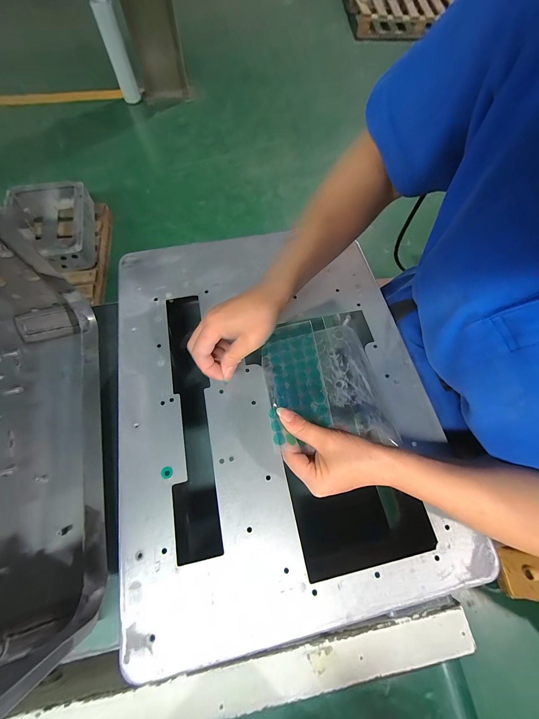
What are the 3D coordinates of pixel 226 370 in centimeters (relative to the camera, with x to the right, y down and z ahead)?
(-4.5, 1.1, 29.2)

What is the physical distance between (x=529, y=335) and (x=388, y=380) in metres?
0.161

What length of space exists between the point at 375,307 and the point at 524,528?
25.8 centimetres

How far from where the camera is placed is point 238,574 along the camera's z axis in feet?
0.830

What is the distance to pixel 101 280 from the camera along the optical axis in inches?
52.38

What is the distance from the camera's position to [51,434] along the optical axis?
425 mm

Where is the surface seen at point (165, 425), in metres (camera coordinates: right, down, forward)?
(-0.114, 0.073, 0.305)

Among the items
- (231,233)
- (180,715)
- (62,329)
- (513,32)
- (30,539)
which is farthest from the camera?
(231,233)

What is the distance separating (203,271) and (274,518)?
0.315 metres

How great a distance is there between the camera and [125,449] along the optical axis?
0.960 feet

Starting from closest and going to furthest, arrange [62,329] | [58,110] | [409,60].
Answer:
[409,60] < [62,329] < [58,110]

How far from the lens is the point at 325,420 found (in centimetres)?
27.4

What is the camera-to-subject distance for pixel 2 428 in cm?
40.3

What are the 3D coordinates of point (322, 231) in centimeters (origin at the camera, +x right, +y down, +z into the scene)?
(5.5, -13.3, 28.9)

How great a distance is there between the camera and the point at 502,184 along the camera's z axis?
183 mm

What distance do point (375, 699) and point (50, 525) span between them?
45.6cm

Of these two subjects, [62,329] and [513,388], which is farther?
[62,329]

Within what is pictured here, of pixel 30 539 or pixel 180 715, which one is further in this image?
pixel 30 539

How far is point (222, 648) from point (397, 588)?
16.1 cm

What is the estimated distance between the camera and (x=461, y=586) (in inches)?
9.96

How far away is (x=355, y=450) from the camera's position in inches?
9.48

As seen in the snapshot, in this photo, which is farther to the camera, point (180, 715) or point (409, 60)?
point (180, 715)

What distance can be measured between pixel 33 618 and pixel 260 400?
39.0 centimetres
